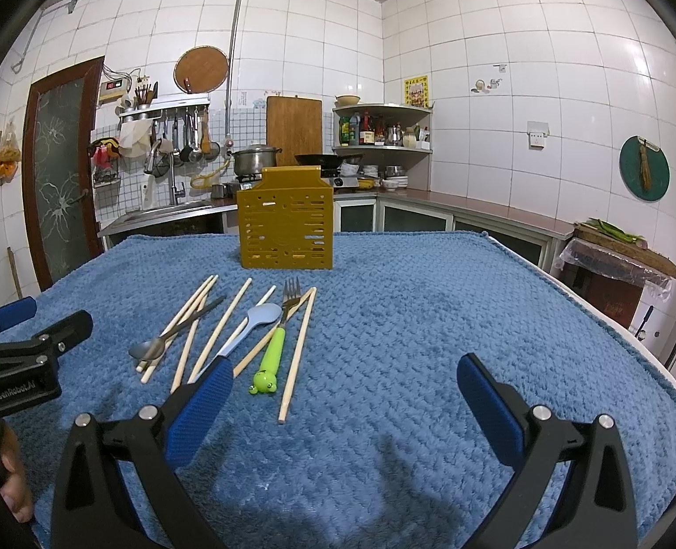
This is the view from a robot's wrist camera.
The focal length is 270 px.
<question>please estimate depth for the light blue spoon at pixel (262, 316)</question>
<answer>about 28.8 cm</answer>
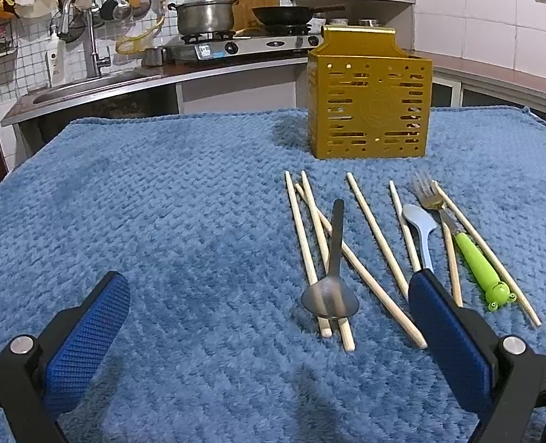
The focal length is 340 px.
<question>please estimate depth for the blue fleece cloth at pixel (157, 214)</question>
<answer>about 31.7 cm</answer>
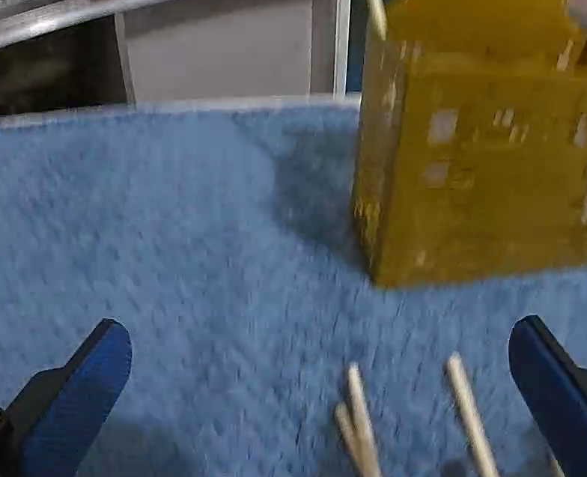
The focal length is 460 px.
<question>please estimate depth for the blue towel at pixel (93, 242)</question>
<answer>about 27.4 cm</answer>
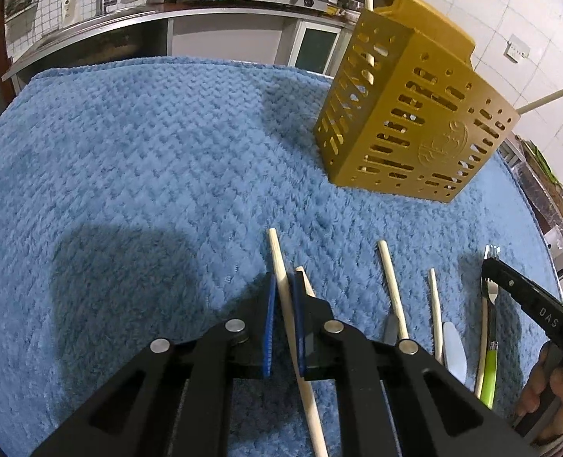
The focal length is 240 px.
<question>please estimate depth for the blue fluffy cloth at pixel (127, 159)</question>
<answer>about 14.9 cm</answer>
